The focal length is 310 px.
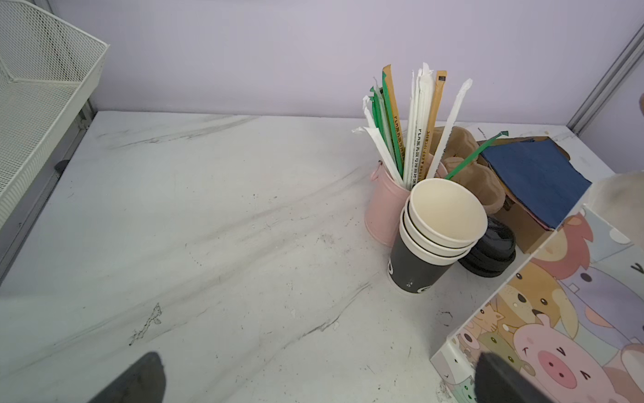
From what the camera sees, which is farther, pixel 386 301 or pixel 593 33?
pixel 593 33

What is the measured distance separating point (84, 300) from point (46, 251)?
0.312 ft

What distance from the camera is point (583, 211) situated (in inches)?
8.51

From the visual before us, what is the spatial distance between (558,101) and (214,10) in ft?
2.77

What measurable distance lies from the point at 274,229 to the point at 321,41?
365 mm

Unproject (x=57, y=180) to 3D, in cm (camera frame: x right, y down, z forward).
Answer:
(-41.5, -3.1, 48.7)

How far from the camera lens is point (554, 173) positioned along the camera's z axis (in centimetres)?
57.6

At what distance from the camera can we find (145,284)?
397 millimetres

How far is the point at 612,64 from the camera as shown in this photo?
2.416 ft

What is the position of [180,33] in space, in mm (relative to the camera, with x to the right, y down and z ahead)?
(-259, -288, 562)

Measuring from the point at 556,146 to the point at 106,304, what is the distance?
0.82 meters

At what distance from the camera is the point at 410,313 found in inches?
16.42

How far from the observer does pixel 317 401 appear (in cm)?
33.8

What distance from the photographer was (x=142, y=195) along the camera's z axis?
486mm

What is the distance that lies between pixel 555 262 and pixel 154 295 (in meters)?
0.42

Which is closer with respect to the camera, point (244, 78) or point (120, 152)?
point (120, 152)

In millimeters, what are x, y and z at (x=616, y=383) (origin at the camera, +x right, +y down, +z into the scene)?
(199, 115, 209)

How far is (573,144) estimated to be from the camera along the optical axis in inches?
29.88

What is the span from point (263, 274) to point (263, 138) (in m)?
0.29

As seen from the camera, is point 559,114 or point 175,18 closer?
point 175,18

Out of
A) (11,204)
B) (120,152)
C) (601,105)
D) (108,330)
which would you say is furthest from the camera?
(601,105)

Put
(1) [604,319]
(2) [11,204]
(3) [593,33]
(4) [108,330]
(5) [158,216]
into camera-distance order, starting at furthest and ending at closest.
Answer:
(3) [593,33]
(5) [158,216]
(4) [108,330]
(2) [11,204]
(1) [604,319]

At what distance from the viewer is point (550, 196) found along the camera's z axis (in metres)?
0.53
